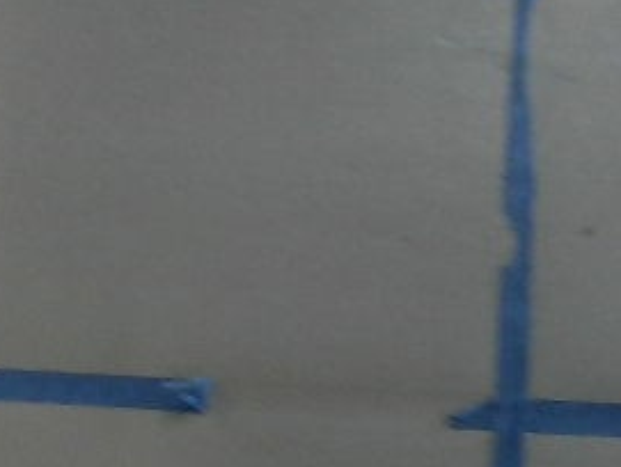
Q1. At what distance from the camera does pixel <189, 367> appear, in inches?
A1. 12.8 in

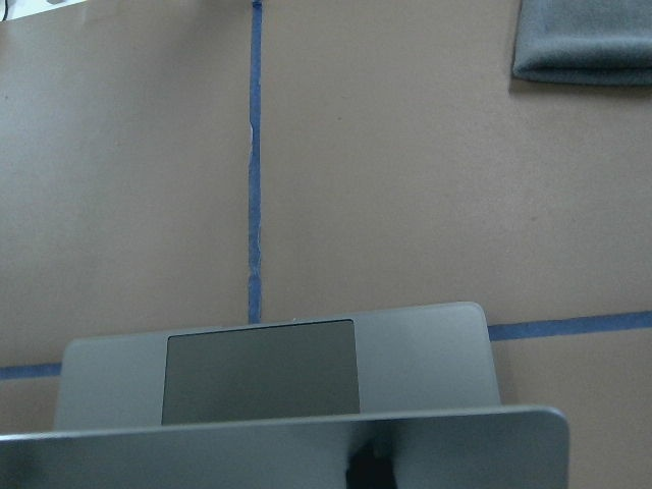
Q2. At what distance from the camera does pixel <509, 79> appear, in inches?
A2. 14.7 in

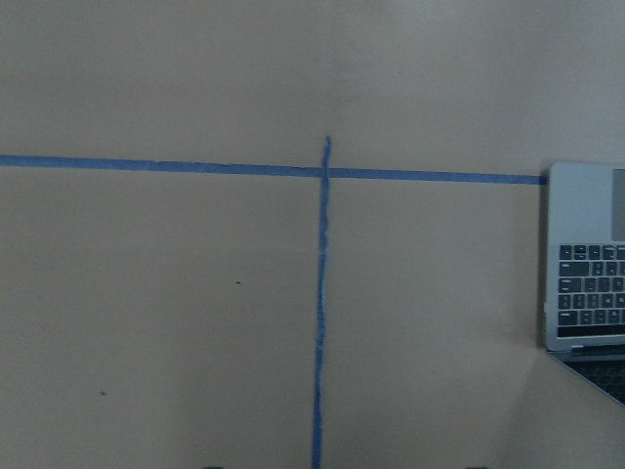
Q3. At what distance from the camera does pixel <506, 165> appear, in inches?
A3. 20.2 in

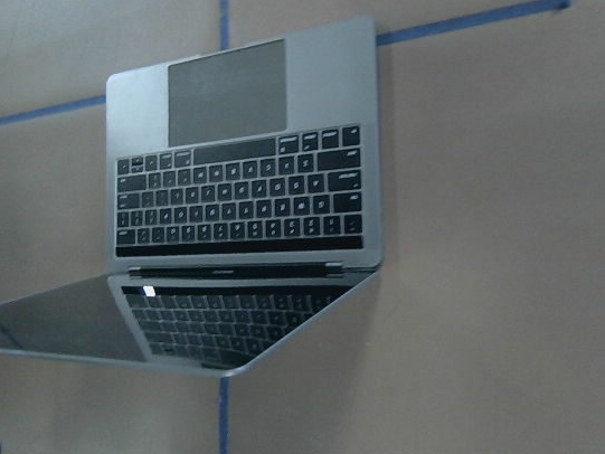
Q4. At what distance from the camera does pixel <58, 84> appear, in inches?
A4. 24.7 in

